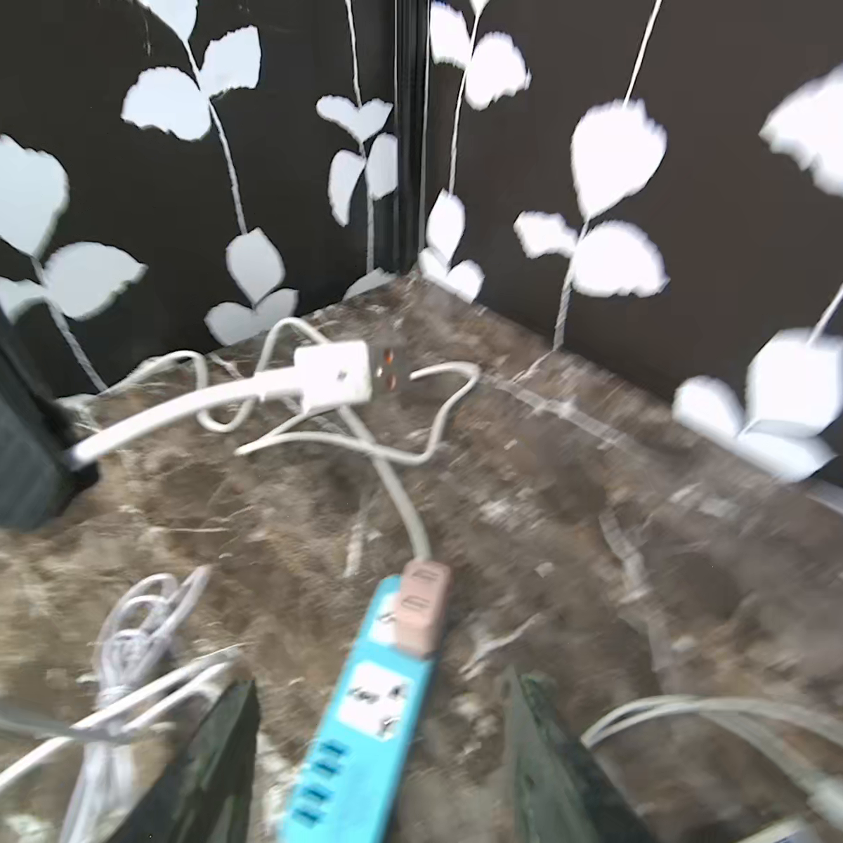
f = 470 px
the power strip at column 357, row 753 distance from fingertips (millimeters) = 210
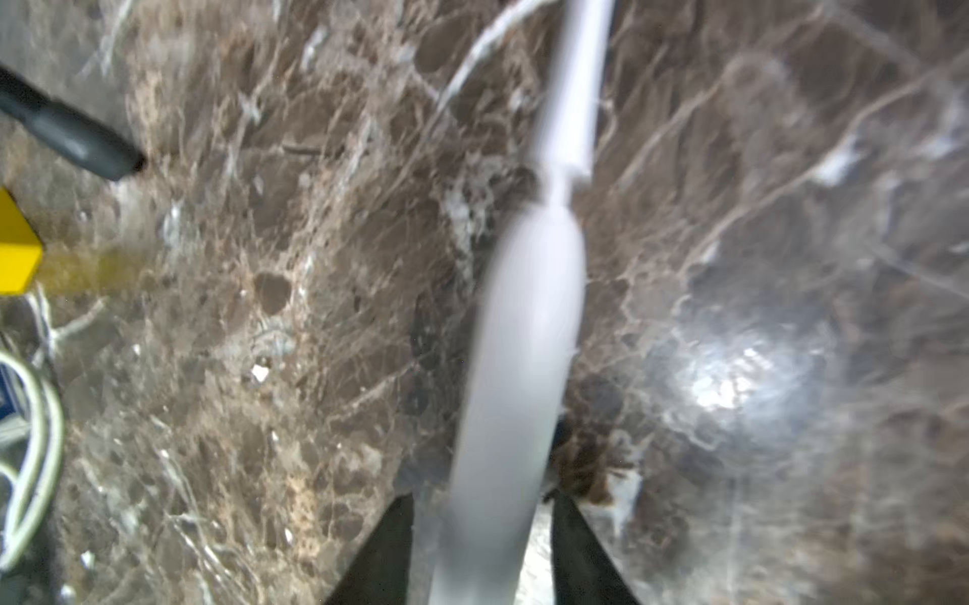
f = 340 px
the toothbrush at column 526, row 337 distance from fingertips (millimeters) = 48
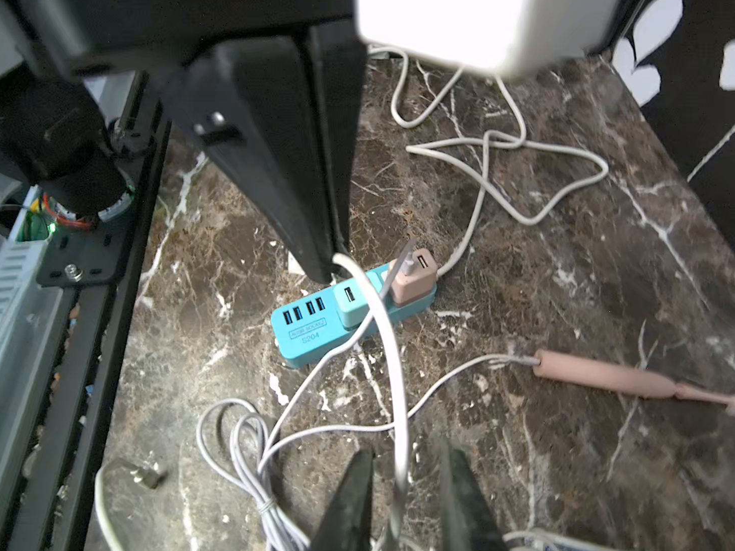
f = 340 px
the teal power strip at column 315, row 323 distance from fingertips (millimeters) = 232
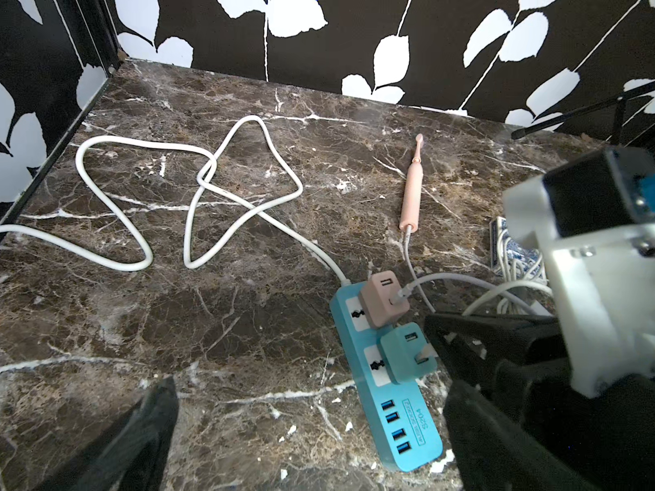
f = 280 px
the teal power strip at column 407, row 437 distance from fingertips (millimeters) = 201
